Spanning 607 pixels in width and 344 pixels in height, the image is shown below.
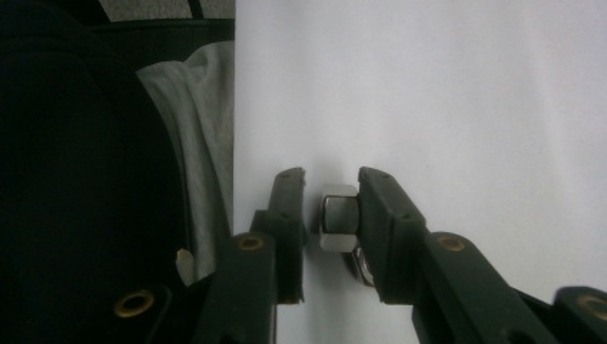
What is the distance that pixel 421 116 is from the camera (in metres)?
0.130

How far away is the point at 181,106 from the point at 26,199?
0.096 m

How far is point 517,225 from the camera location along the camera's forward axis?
0.399 feet

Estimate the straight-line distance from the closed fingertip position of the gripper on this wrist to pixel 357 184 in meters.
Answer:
0.018

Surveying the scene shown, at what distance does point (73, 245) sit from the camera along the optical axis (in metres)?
0.125

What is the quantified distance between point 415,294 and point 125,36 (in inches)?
12.90

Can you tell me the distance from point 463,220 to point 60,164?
165 millimetres

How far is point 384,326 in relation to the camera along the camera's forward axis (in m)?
0.114

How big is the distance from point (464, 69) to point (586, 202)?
72mm

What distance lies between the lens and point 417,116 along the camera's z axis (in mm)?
130

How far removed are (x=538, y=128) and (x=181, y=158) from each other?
184 millimetres

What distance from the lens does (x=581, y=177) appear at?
12.6 cm

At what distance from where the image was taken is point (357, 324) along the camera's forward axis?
114 millimetres

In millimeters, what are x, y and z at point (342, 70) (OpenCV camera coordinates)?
(17, -43, 133)

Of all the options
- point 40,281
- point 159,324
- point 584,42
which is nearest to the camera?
point 159,324

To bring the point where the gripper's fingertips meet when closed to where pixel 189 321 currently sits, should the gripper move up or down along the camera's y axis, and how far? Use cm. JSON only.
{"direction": "down", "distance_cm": 2.1}

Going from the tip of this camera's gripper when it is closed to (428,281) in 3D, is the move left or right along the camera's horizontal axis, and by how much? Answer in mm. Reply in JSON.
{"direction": "right", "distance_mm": 17}

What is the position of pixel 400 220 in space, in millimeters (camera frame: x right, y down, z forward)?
(22, 11, 70)

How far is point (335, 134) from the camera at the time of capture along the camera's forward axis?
0.128 meters

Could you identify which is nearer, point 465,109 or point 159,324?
point 159,324

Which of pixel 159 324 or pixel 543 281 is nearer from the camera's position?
pixel 159 324

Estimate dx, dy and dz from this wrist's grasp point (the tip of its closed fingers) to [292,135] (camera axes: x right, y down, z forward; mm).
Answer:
(-13, -21, 15)

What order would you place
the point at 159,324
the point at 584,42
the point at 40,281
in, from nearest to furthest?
the point at 159,324
the point at 40,281
the point at 584,42

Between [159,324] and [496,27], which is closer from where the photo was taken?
[159,324]

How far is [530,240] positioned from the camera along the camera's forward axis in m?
0.121

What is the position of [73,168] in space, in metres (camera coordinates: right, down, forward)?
(-0.097, -0.002, 0.131)

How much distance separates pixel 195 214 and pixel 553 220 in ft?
0.554
